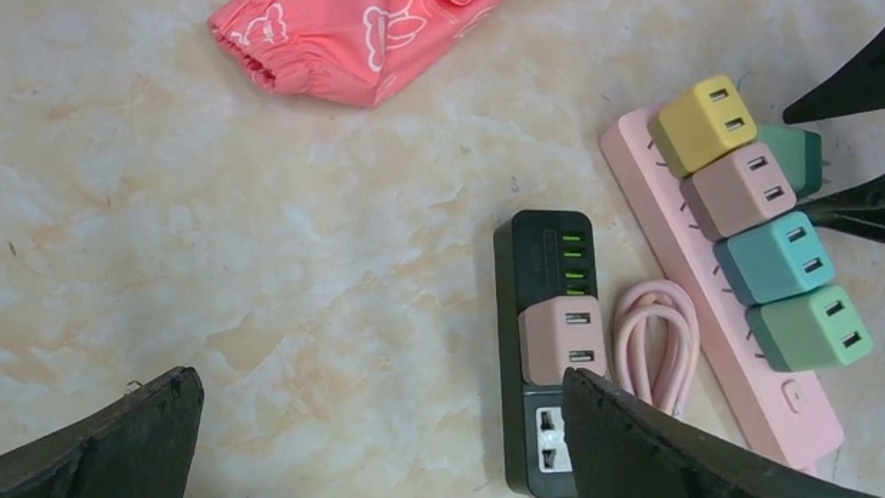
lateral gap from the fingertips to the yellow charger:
Right: 6.9 inches.
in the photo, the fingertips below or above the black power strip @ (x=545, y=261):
Below.
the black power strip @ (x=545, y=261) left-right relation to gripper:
Right.
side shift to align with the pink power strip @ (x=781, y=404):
Right: 9.1 inches.
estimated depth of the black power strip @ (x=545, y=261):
13.5 inches.
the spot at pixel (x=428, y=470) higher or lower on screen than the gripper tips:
Lower.
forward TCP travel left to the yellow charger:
8.1 inches.
